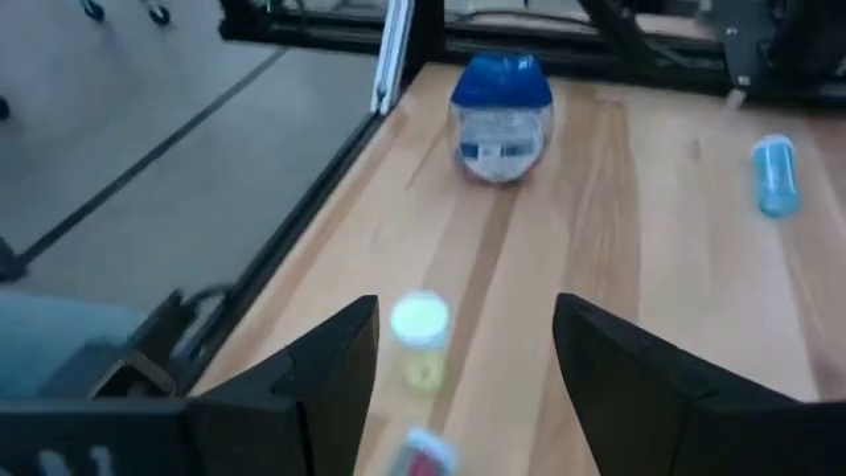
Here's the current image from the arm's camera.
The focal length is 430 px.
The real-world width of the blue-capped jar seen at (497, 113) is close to 6.7cm.
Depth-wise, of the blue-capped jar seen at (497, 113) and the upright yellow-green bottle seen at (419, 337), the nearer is the upright yellow-green bottle.
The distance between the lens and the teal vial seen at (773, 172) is 30.8cm.
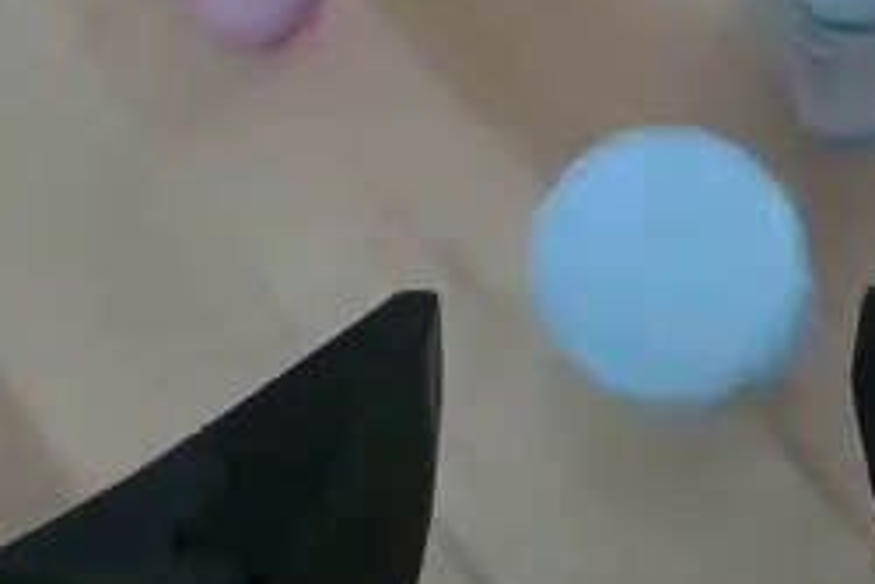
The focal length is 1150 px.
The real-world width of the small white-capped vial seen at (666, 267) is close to 2.7cm.
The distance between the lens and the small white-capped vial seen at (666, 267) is 10.9cm.
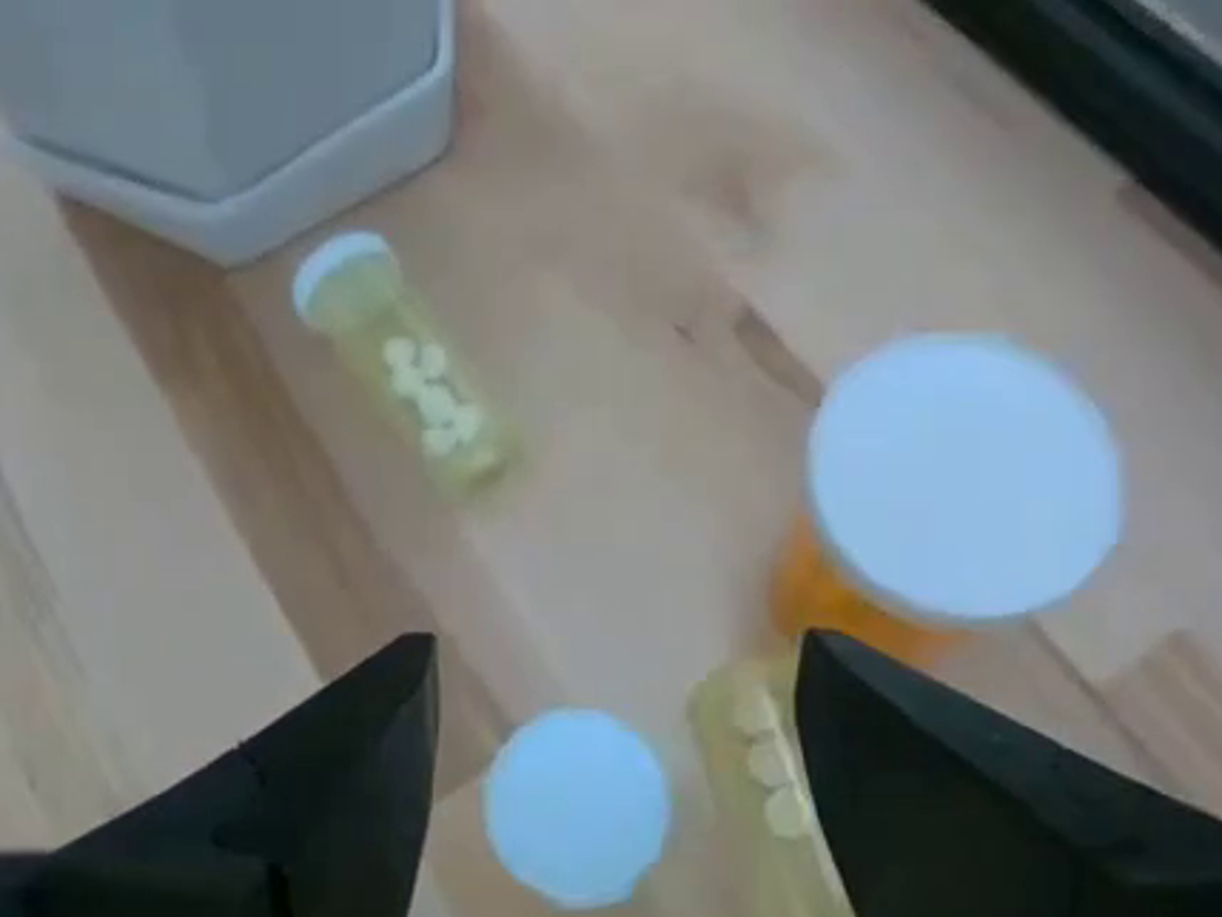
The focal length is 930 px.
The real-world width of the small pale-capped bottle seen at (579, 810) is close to 2.7cm.
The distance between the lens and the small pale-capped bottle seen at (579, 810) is 12.9cm.
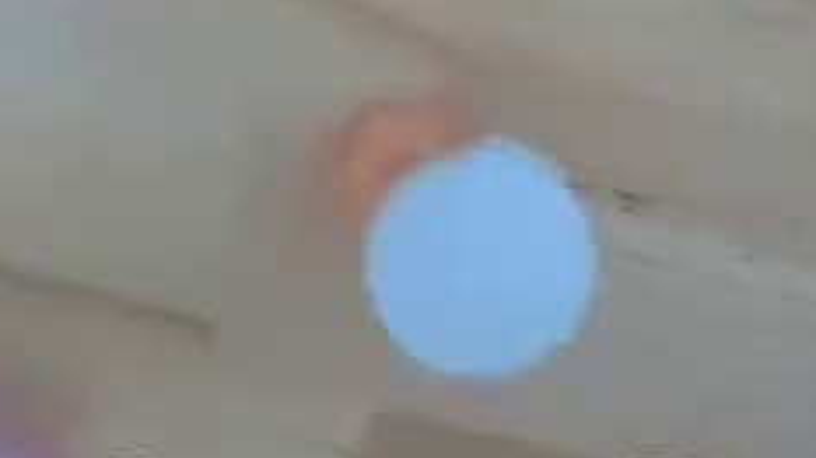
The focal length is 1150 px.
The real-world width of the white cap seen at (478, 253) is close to 2.6cm.
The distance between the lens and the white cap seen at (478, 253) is 12.8cm.
